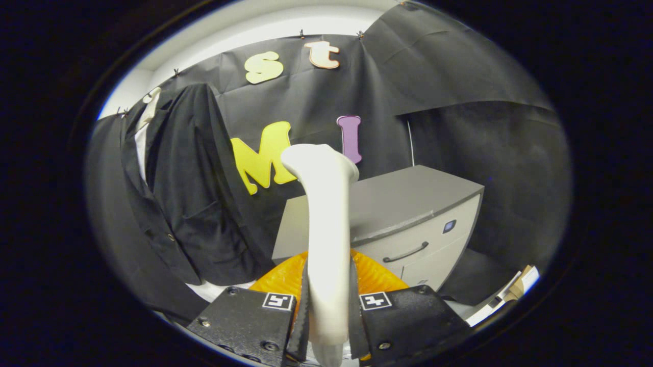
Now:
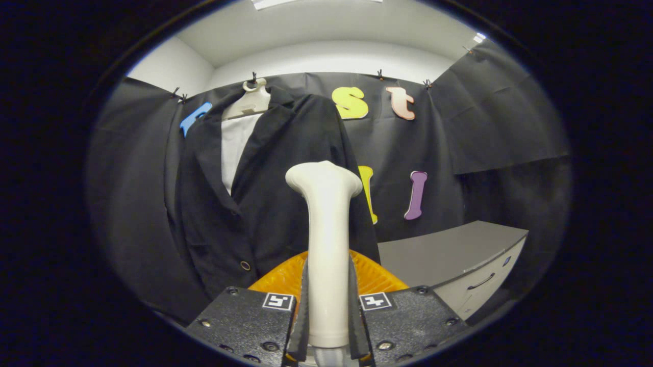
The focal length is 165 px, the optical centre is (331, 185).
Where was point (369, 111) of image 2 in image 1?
[284, 69]
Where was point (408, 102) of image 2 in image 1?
[331, 52]
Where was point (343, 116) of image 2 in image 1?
[255, 82]
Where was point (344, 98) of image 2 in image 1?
[257, 64]
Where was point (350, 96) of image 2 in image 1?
[263, 60]
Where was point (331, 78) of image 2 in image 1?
[246, 50]
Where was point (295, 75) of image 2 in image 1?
[211, 58]
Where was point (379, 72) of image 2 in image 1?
[301, 32]
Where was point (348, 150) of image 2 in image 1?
[210, 128]
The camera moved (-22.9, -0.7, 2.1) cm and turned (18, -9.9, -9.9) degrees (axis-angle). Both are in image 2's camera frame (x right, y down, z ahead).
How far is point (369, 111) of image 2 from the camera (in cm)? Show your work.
Same point in image 1: (284, 69)
Lens distortion: too large to triangulate
Depth by eye ≈ 77.3 cm
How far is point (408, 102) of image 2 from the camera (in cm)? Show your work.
Same point in image 1: (331, 52)
Lens distortion: too large to triangulate
Depth by eye ≈ 77.9 cm
